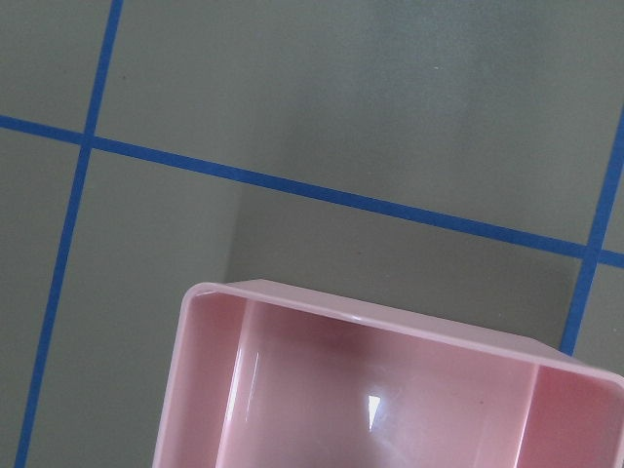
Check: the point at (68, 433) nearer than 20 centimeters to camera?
No.
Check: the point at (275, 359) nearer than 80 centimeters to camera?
Yes.
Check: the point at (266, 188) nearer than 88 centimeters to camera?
Yes.
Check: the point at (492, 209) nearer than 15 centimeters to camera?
No.
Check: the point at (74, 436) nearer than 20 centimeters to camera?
No.
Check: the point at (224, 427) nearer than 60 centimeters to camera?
Yes.
